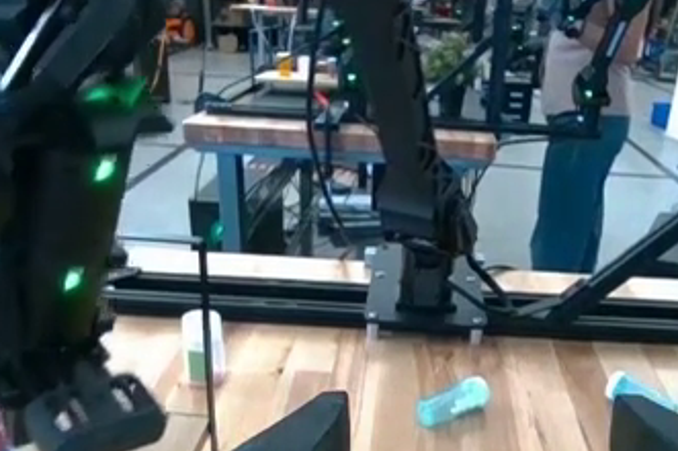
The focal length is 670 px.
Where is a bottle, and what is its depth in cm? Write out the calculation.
Position in the image: (443, 406)
Edges: (418, 415), (489, 387)
Size in pixels = √((489 - 418)² + (415 - 387)²) = 76 px
Physical size ≈ 6.5 cm
Distance from the camera = focal length · physical size / size in pixels = 670 · 6.5 / 76 = 57.3 cm
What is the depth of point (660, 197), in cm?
351.6
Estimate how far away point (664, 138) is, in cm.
465.3
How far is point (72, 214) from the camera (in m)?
0.282
